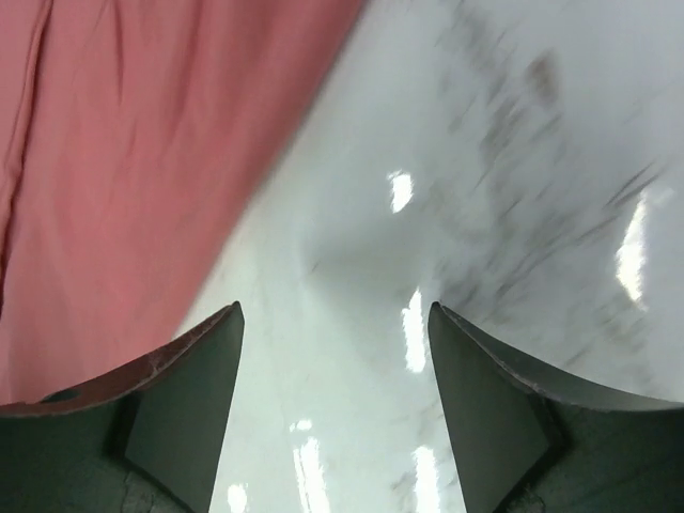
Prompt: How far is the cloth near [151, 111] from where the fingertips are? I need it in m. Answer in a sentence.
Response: The distance separating the cloth from the fingertips is 0.128 m.

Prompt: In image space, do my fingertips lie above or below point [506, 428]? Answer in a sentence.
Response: The fingertips appear above point [506, 428] in the image.

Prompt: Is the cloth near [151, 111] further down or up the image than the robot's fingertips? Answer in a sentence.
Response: The cloth near [151, 111] is further up in the image.

